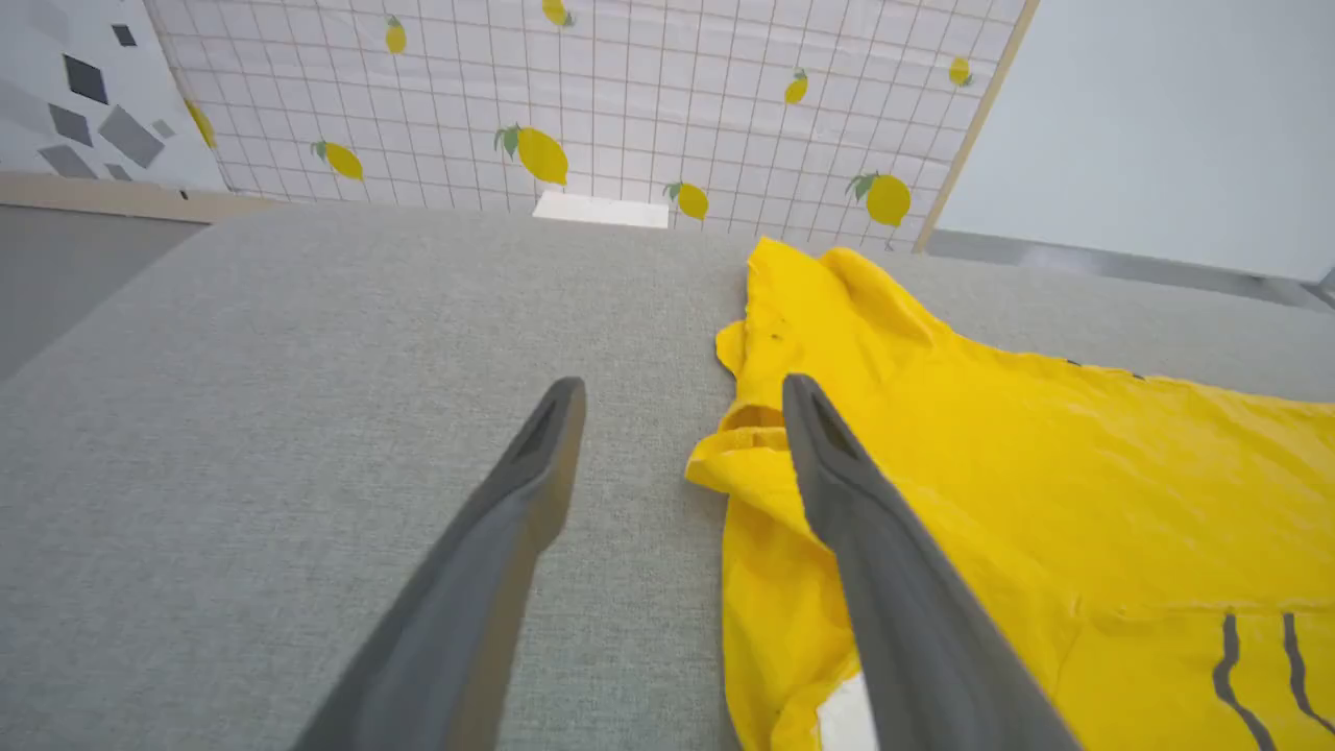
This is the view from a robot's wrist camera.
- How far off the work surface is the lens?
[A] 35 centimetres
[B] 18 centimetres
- [B]
